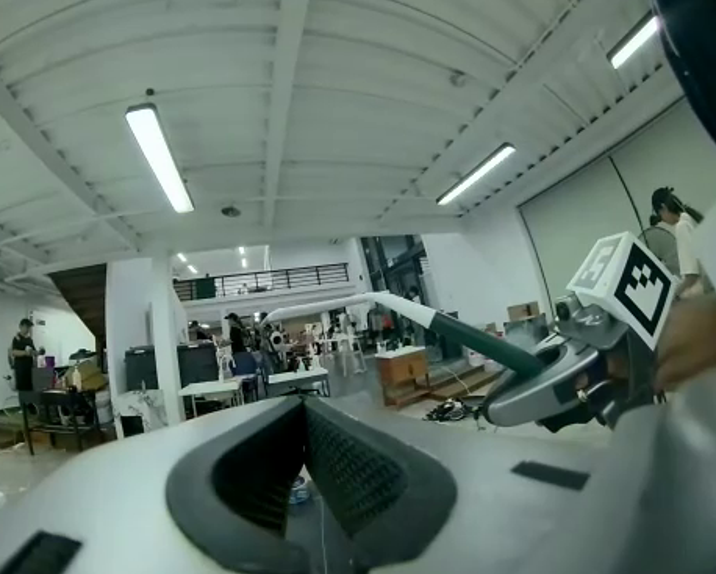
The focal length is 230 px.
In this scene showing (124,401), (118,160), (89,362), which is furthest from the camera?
(89,362)

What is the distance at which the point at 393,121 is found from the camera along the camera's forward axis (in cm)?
194.2

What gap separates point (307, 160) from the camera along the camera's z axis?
7.170 feet

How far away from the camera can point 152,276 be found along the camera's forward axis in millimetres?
2374

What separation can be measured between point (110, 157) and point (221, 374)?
271.9 cm

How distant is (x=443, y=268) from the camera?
560.1cm

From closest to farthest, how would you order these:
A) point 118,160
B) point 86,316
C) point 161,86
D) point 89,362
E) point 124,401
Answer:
point 161,86 < point 118,160 < point 124,401 < point 89,362 < point 86,316

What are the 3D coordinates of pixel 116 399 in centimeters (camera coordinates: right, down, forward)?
(-254.5, 129.3, 158.9)

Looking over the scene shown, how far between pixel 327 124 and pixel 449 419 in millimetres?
3251

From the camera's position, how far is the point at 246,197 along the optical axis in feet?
7.906

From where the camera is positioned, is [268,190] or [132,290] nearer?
[268,190]

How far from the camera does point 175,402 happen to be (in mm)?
2203

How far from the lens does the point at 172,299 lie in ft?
8.493

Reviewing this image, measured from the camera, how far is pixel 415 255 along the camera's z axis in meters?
6.147

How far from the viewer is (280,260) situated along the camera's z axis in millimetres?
5218

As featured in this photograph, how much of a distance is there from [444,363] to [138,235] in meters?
5.436

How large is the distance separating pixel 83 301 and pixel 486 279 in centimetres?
773.2

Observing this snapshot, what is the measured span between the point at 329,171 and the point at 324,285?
343.6cm

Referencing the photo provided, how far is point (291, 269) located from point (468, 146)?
13.660ft

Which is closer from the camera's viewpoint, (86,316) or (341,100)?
(341,100)

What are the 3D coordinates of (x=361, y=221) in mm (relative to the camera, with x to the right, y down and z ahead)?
(84, -1085, 3865)

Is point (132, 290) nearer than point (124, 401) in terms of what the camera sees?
No

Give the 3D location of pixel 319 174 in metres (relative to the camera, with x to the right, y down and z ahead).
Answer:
(-0.392, -1.266, 2.465)
